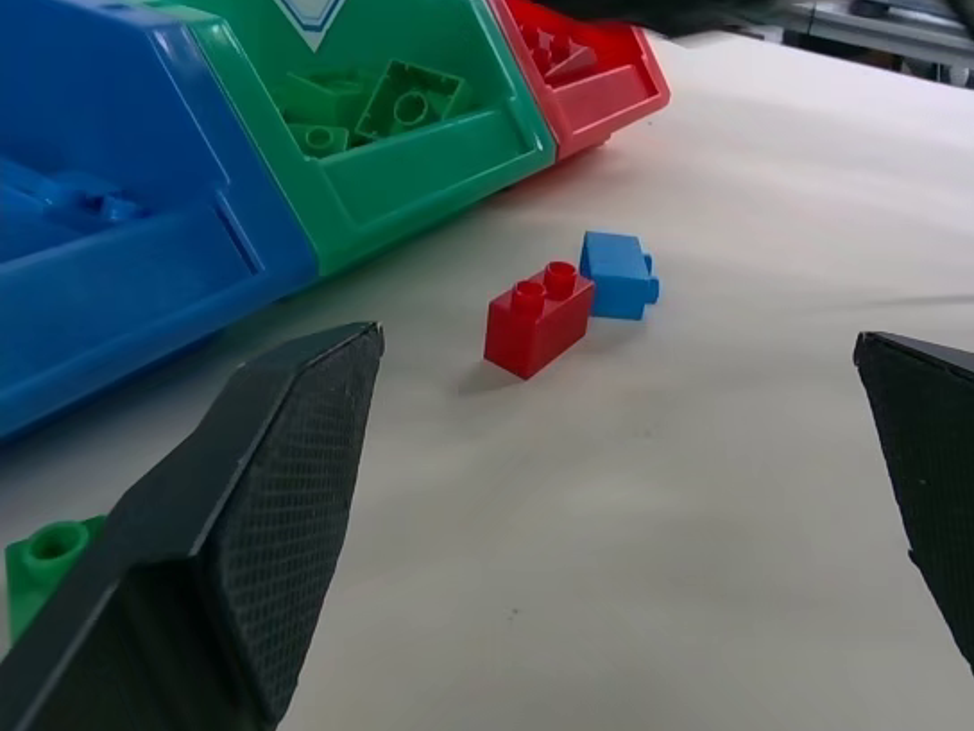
### What's the span of the red block located at (539, 318) along its longest direction?
0.040 m

